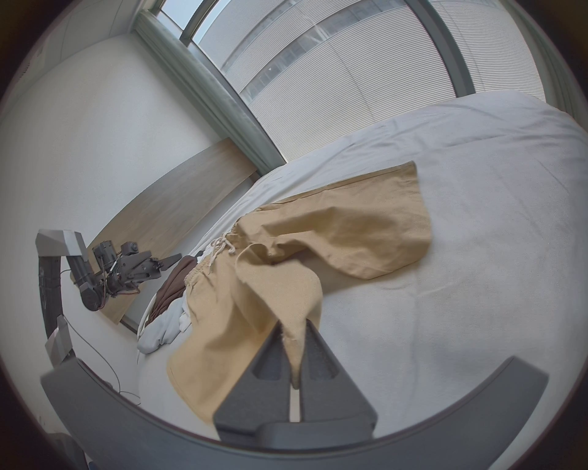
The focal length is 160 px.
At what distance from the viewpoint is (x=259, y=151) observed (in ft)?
3.87

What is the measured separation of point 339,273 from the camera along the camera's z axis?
18.9 centimetres

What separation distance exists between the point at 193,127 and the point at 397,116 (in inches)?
57.45

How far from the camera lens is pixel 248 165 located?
1288 millimetres

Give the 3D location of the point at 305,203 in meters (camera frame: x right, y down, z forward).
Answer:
(0.028, -0.078, 0.391)

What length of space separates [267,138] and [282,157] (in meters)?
0.20

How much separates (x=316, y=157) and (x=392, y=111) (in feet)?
2.06

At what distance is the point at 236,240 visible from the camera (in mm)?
394

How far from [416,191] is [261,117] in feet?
4.48

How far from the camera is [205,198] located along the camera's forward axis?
3.257ft

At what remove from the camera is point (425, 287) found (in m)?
0.11

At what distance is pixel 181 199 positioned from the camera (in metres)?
0.88

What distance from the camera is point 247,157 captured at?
1280 mm

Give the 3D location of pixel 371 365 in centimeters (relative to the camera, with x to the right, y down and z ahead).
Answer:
(6.2, 10.5, 9.8)

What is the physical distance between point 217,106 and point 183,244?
106.9cm

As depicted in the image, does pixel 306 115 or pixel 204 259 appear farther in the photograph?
pixel 306 115

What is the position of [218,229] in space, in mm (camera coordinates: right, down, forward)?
(-411, -32, 809)

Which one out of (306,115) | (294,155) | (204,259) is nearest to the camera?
(204,259)

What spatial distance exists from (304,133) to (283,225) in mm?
1134

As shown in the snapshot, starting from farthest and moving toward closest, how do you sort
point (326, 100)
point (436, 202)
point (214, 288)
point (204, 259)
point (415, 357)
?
point (326, 100)
point (204, 259)
point (214, 288)
point (436, 202)
point (415, 357)

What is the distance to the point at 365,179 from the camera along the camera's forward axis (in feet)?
0.98

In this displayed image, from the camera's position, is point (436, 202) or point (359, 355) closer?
point (359, 355)

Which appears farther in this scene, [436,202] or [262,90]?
[262,90]
